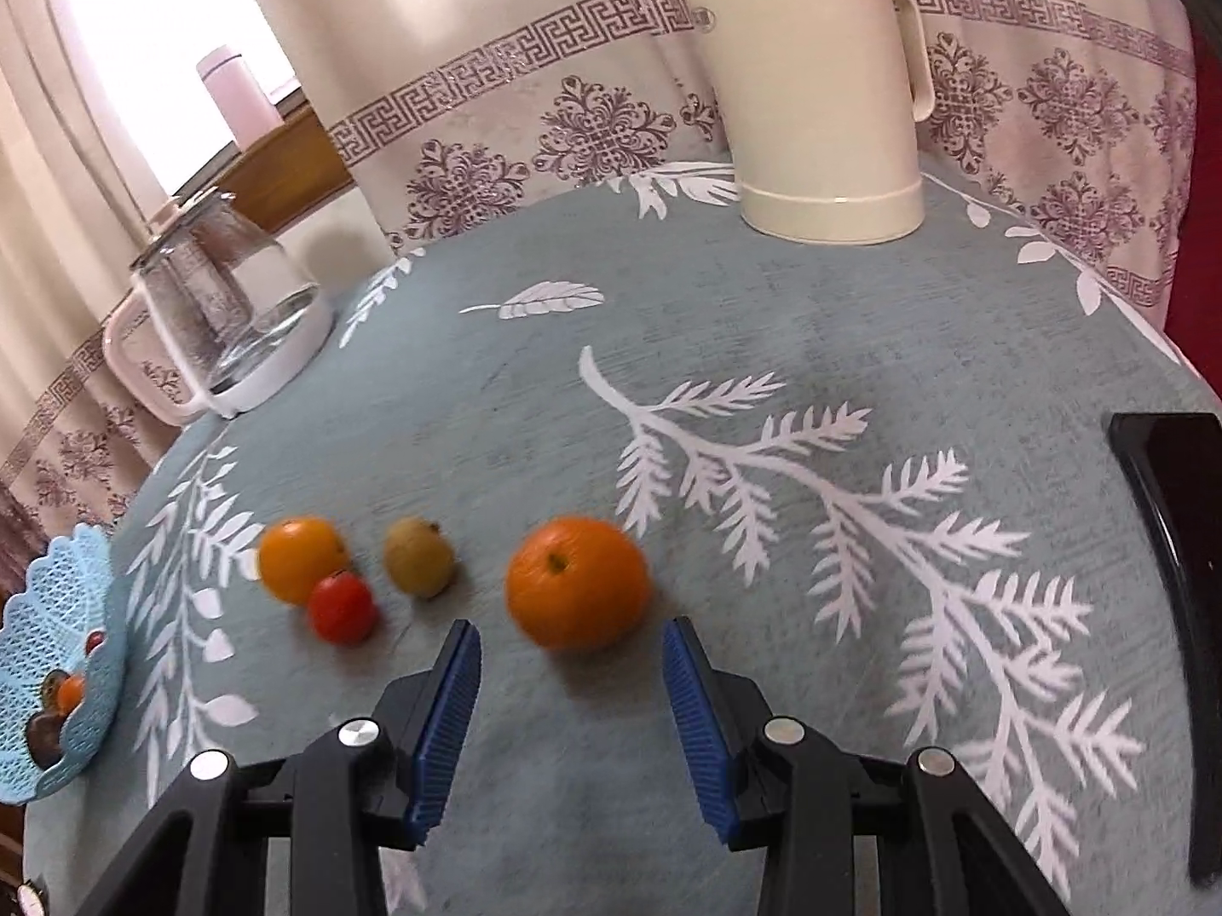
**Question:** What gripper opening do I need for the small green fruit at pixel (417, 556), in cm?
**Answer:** 2.4 centimeters

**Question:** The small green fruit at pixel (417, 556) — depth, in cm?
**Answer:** 17.4 centimeters

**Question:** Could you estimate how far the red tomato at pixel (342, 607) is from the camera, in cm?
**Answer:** 17.4 centimeters

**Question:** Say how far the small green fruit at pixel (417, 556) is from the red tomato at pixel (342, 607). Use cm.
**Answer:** 3.6 centimeters

